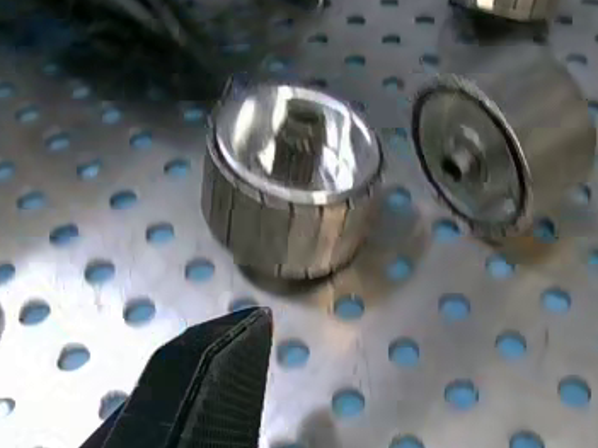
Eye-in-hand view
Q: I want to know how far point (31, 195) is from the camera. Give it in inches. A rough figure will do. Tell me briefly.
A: The camera is separated from point (31, 195) by 7 in.
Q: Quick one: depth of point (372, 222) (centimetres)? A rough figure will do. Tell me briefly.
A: The distance between the lens and point (372, 222) is 14 cm.
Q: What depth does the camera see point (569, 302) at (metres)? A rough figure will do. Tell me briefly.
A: The z-distance from the camera to point (569, 302) is 0.13 m.
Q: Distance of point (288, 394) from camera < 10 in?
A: yes
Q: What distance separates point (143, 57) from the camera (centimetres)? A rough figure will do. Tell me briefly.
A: In this image, the depth of point (143, 57) is roughly 20 cm.
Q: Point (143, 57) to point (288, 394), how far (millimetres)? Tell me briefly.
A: The actual distance between point (143, 57) and point (288, 394) is close to 117 mm.
